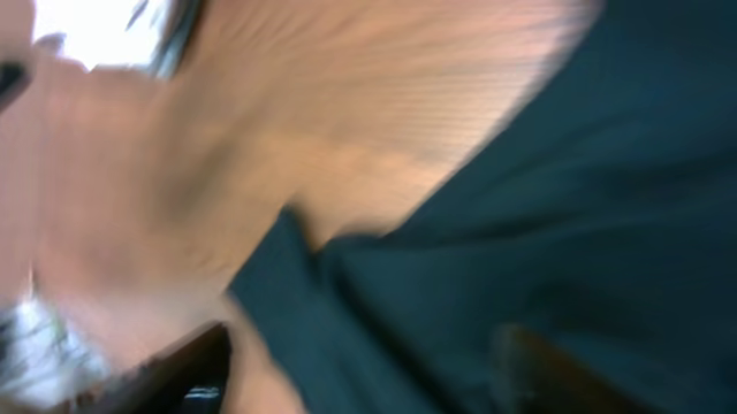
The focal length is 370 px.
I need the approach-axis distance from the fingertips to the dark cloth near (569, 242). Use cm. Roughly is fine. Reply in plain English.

About 16cm.

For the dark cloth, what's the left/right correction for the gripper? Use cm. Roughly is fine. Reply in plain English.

From here, 15cm right.

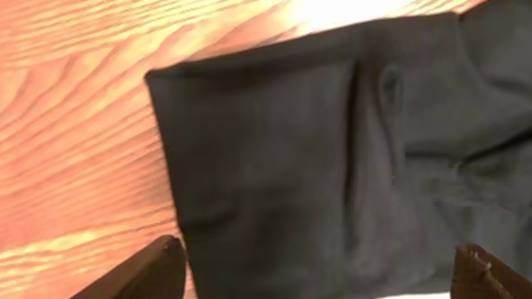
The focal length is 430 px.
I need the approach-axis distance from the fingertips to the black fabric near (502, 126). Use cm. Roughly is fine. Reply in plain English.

About 21cm.

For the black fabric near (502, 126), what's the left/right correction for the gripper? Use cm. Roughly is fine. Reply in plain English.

From here, 13cm right.

